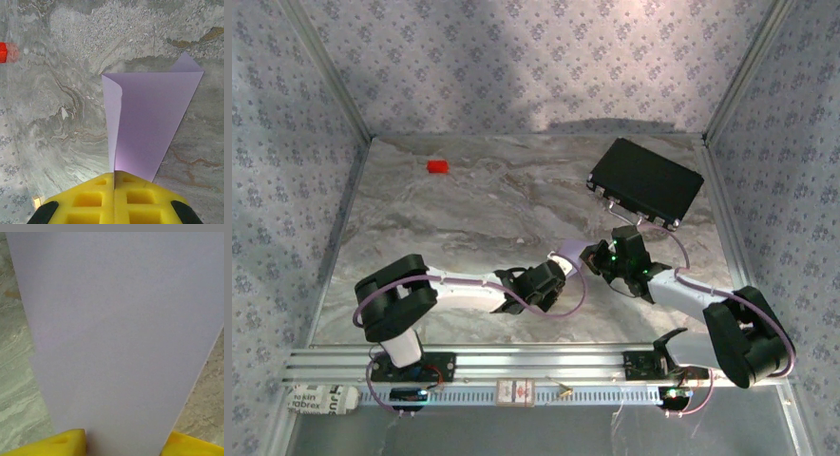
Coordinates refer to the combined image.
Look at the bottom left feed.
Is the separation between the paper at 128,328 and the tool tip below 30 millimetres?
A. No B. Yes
A.
